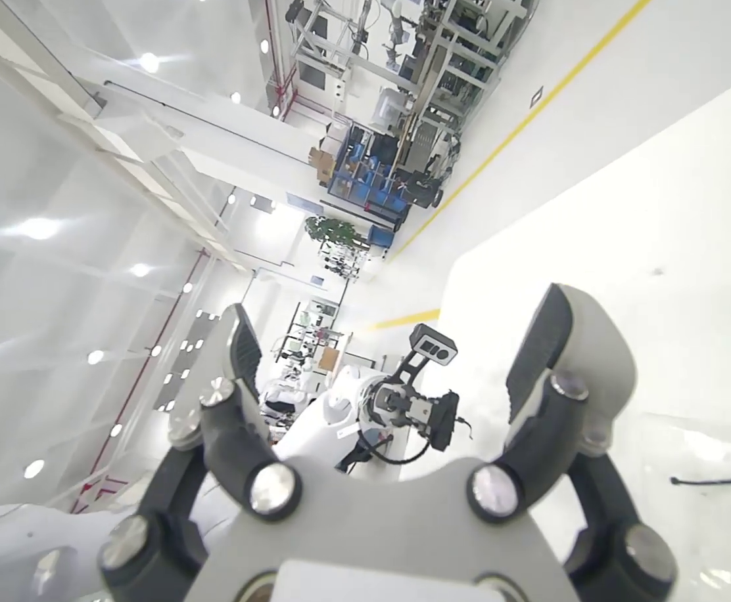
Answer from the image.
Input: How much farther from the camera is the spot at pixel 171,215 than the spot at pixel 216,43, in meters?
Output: 0.98
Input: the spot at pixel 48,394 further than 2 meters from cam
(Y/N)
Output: Y
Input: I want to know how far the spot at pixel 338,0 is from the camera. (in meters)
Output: 3.80
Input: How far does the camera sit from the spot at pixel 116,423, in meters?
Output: 5.98
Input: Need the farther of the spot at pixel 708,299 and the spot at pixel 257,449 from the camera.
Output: spot at pixel 708,299
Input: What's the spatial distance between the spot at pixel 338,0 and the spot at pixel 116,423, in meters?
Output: 7.92
